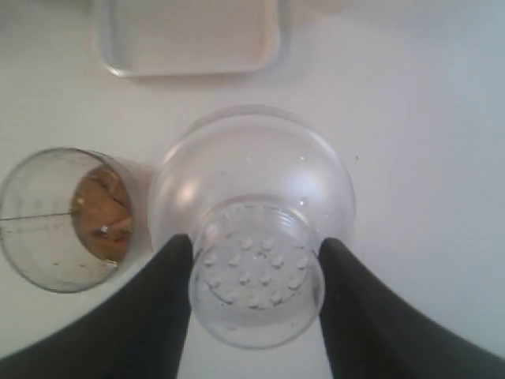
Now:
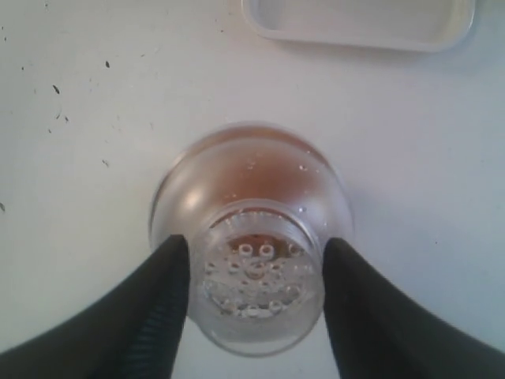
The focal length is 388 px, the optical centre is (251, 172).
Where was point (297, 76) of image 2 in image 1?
[154, 105]
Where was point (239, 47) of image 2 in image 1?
[102, 88]
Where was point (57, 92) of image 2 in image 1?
out of view
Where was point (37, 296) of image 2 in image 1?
out of view
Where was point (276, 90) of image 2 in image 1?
[138, 119]
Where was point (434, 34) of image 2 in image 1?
[256, 55]
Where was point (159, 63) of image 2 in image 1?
[36, 111]
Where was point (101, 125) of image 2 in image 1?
out of view
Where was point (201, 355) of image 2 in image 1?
hidden
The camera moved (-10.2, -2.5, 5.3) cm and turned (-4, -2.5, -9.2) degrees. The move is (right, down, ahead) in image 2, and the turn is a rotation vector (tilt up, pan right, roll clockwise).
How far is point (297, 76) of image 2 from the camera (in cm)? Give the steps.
Match in image 1: (154, 105)
Lens distortion: small
Corrected for the turn = (154, 105) rotated by (4, 2.5, 9.2) degrees = (185, 64)
Parallax in x = 185 - 297 = -112 px
Pixels from centre = 185 - 251 = -66 px
Depth = (focal length * move right - pixels from centre * move ahead) / parallax = (388 * (-10.2) - (-66) * 5.3) / (-112) = (-3957.6 - (-349.8)) / (-112) = -3607.8 / (-112) = 32.2 cm
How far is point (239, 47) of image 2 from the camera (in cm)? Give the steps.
Match in image 1: (102, 88)
Lens distortion: small
Corrected for the turn = (102, 88) rotated by (4, 2.5, 9.2) degrees = (136, 39)
Parallax in x = 136 - 239 = -103 px
Pixels from centre = 136 - 251 = -115 px
Depth = (focal length * move right - pixels from centre * move ahead) / parallax = (388 * (-10.2) - (-115) * 5.3) / (-103) = (-3957.6 - (-609.5)) / (-103) = -3348.1 / (-103) = 32.5 cm
